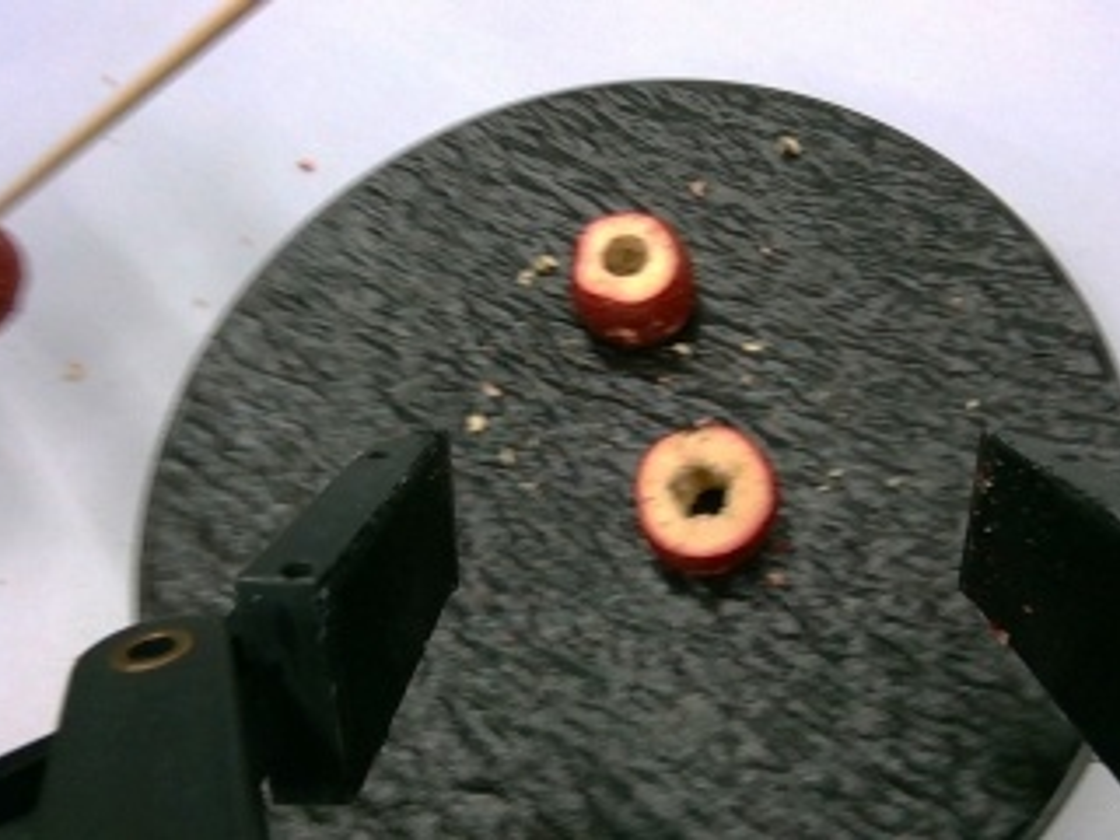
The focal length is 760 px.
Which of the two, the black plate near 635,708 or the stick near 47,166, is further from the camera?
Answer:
stick
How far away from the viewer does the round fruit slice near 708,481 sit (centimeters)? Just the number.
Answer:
15.1
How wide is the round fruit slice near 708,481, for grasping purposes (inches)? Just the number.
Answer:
1.1
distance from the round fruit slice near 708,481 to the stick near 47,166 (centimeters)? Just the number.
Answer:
26.8
